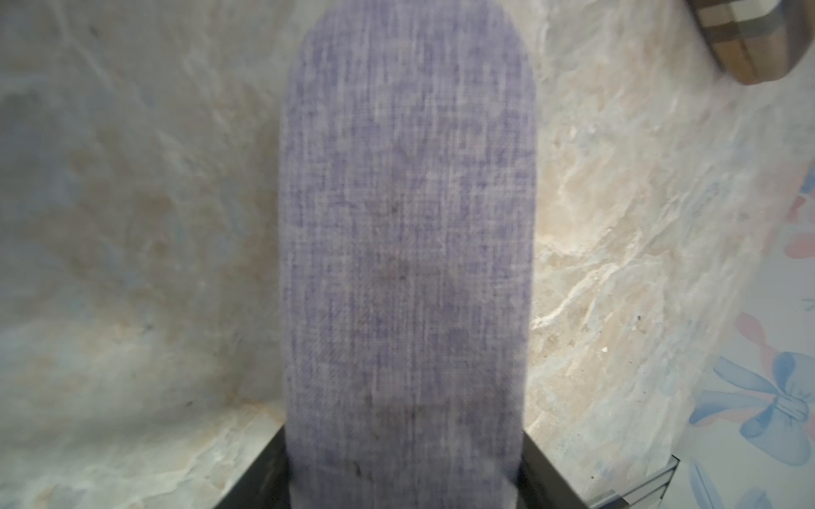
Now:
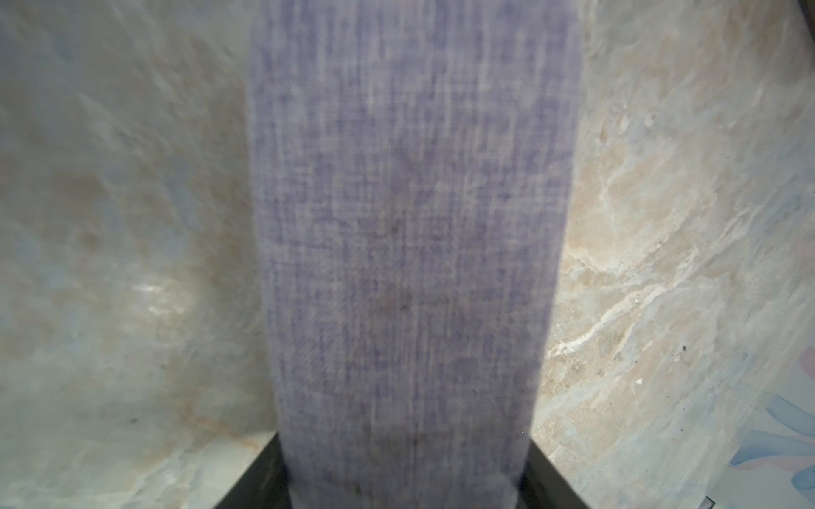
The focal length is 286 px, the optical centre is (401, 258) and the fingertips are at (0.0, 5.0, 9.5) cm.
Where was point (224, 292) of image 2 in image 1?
[265, 286]
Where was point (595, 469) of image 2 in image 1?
[574, 432]
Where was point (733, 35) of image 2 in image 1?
[649, 59]
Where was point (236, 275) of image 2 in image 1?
[274, 271]
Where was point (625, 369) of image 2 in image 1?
[591, 339]
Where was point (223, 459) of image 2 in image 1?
[262, 436]
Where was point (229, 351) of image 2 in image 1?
[268, 337]
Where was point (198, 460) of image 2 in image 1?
[241, 438]
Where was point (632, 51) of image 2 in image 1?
[574, 75]
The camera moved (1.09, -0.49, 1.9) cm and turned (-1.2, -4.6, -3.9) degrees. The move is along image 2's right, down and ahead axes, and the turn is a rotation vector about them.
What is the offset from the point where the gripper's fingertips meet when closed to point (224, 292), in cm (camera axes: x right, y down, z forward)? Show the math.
Match in image 1: (265, 286)
Lens distortion: small
Without the rotation = (265, 286) rotated by (1.2, 4.6, 3.9) degrees = (291, 271)
Shift in x = 291 - 224 = 67 px
Pixels from centre = 291 - 401 = -110 px
Depth = (focal length * move right - pixels from centre * move ahead) / shift = (286 * 1.09 - (-110) * 1.9) / 67 = (311.74 - (-209)) / 67 = 520.74 / 67 = 7.8 cm
Right of the camera = (x - centre x) * depth / focal length = (224 - 401) * 7.8 / 286 = -4.8 cm
Down from the camera = (y - centre y) * depth / focal length = (292 - 258) * 7.8 / 286 = 0.9 cm
From the fingertips = (right, down, depth) - fingertips = (-4.8, 0.9, 7.8) - (0.0, 5.0, 9.5) = (-4.8, -4.1, -1.7) cm
Would closing now pinch that exact spot? no
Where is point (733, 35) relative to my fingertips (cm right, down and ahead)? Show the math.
Match in image 1: (649, 59)
Lens distortion: small
Without the rotation = (649, 59) rotated by (1.2, 4.6, 3.9) degrees = (712, 53)
Shift in x = 712 - 733 = -21 px
Pixels from centre = 712 - 401 = 311 px
Depth = (focal length * move right - pixels from centre * move ahead) / shift = (286 * 1.09 - 311 * 1.9) / (-21) = (311.74 - 590.9) / (-21) = -279.16 / (-21) = 13.3 cm
Right of the camera ~ 15.4 cm
Down from the camera ~ -9.8 cm
From the fingertips = (right, down, depth) - fingertips = (15.4, -9.8, 13.3) - (0.0, 5.0, 9.5) = (15.4, -14.8, 3.8) cm
Would closing now pinch that exact spot? no
